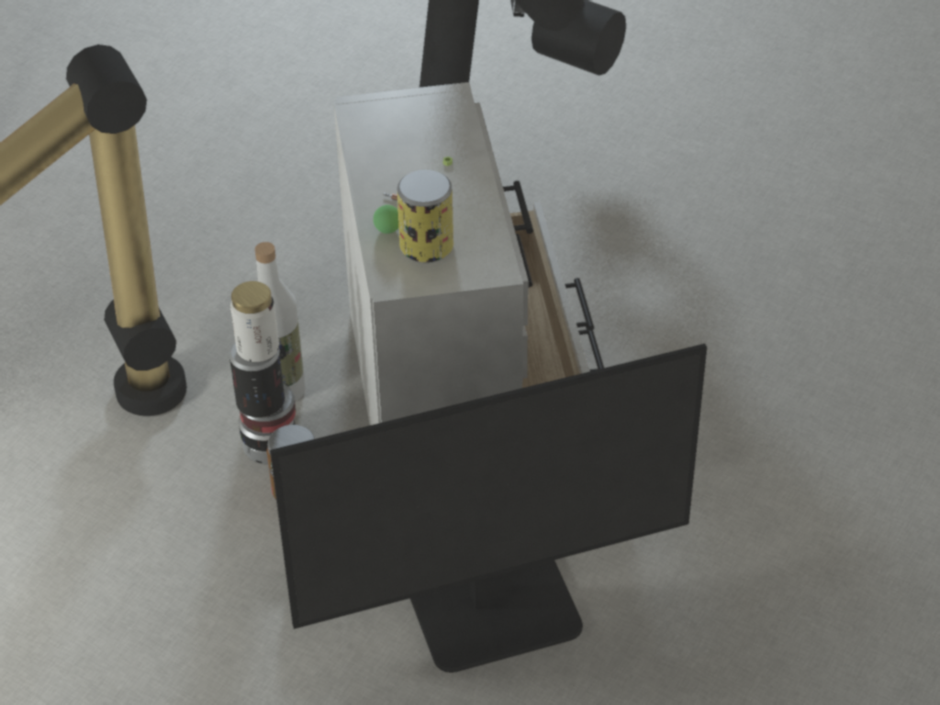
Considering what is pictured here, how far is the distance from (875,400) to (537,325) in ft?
1.80

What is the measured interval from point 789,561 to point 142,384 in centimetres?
103.1

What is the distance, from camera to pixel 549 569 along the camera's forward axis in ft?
9.28

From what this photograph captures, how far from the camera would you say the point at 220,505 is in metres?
2.94

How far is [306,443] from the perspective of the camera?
7.944 feet

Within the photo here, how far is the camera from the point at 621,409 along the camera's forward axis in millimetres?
2563

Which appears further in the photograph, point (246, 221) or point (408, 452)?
point (246, 221)

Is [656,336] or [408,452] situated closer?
[408,452]

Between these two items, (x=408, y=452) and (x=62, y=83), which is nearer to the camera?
(x=408, y=452)

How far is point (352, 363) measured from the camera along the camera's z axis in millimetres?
3145

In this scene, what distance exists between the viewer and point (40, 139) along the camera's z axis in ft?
8.66

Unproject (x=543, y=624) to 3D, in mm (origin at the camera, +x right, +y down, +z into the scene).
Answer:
(105, 386, 2760)

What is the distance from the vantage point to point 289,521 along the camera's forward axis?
98.77 inches

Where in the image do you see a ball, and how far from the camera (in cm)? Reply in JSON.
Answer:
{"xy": [386, 218], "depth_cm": 267.5}

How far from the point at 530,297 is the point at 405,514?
0.60m

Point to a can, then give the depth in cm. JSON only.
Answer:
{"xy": [257, 385], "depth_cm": 286.3}

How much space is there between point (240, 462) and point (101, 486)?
0.697ft

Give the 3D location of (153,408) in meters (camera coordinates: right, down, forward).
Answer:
(-0.495, 0.088, 3.053)

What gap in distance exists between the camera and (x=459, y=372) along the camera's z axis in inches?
107.42
